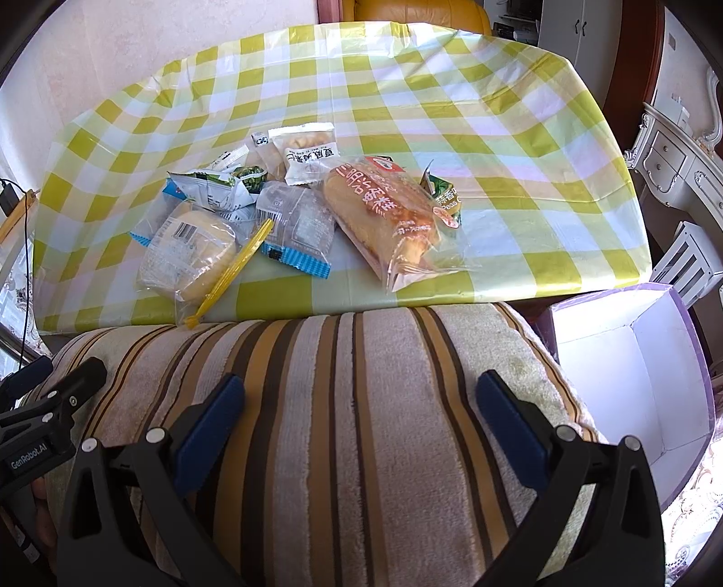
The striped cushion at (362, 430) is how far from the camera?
0.09 m from the camera.
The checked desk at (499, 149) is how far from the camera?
0.31 m from the camera.
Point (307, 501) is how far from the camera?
0.07 m from the camera.
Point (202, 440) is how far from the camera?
0.07 m from the camera.
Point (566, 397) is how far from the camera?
0.11 m from the camera.
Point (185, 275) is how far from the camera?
0.15 m from the camera.
